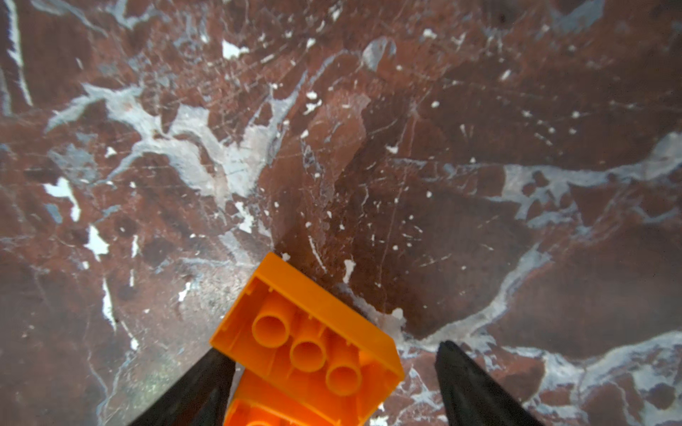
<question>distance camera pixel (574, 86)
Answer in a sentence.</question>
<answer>Relative to the camera, pixel (574, 86) sits at a depth of 0.086 m.</answer>
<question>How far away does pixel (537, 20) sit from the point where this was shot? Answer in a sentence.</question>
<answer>The photo places pixel (537, 20) at a depth of 0.082 m.</answer>
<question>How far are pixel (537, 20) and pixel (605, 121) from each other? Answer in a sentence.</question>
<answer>Pixel (537, 20) and pixel (605, 121) are 0.043 m apart.</answer>
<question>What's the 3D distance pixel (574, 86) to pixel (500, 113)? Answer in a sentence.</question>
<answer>A string stretched from pixel (574, 86) to pixel (500, 113) would measure 0.026 m.</answer>
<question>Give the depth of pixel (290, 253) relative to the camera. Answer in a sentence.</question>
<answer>The range from the camera to pixel (290, 253) is 0.101 m.</answer>
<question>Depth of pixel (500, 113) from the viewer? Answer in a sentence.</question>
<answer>The z-distance from the camera to pixel (500, 113) is 0.088 m.</answer>
